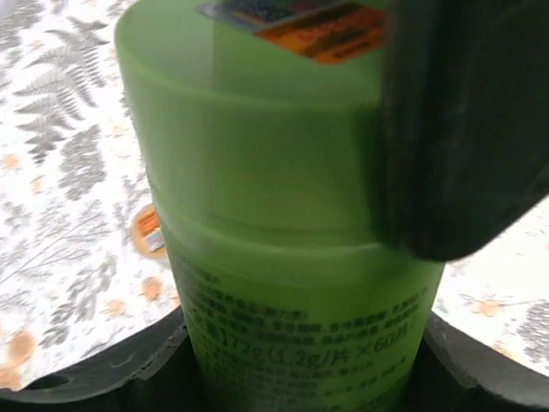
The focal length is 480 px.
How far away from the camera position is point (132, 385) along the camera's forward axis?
7.2 centimetres

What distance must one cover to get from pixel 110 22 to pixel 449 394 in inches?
19.98

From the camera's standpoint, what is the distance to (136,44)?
0.06 m

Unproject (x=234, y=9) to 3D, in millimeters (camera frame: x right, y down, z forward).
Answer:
(-5, -26, 65)

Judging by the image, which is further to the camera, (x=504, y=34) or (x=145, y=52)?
(x=145, y=52)

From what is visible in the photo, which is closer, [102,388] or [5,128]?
[102,388]

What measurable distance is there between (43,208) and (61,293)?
8.6 centimetres

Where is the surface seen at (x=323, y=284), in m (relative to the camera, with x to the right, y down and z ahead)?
(0.007, 0.011, 0.063)

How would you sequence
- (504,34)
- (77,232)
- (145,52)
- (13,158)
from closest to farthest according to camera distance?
(504,34) < (145,52) < (77,232) < (13,158)

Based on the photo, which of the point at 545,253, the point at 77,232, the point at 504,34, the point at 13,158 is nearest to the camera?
the point at 504,34

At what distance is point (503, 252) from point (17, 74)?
50.0 centimetres

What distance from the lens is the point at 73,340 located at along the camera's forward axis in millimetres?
437

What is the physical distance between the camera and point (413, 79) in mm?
36

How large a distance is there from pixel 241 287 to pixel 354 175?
0.082 feet

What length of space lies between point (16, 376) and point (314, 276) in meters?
0.48

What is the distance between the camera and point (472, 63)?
0.111ft

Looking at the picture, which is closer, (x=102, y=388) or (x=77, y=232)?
(x=102, y=388)

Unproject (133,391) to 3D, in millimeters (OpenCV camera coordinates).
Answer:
(-21, 28, 71)

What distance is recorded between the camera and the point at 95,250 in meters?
0.45

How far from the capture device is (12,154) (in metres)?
0.50

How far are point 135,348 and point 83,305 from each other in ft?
1.26

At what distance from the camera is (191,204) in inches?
2.41

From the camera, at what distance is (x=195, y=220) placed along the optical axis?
6.3 centimetres
